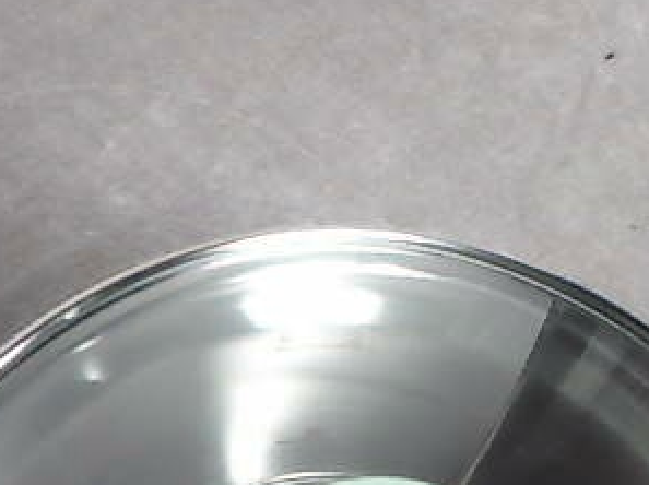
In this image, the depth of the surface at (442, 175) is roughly 38.3 centimeters.
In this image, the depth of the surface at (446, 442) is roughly 17.3 centimeters.
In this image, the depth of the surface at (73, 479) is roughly 16.2 centimeters.
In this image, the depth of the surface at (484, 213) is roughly 37.5 centimeters.
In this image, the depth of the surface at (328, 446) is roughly 18.3 centimeters.
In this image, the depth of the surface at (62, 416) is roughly 16.3 centimeters.
